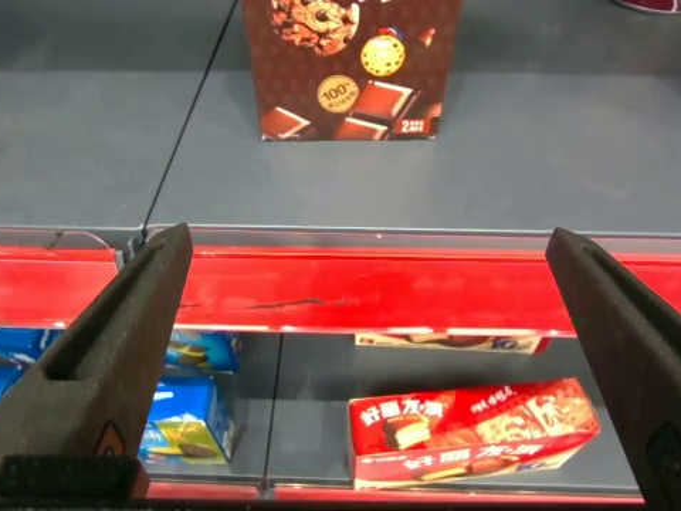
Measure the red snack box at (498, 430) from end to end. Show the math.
Physical size ≈ 25.1 cm
Edge pixels: (350, 445), (597, 421)
Size in the image = √((597 − 350)² + (445 − 421)²) = 248 px
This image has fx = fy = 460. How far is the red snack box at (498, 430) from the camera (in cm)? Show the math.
Depth = focal length × physical size ÷ size in the image = 460 × 25.1 ÷ 248 = 46.6 cm
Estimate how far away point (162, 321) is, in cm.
10.0
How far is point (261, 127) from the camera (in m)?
0.323
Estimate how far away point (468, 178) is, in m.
0.293
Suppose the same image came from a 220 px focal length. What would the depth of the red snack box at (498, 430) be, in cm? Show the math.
Depth = focal length × physical size ÷ size in the image = 220 × 25.1 ÷ 248 = 22.3 cm
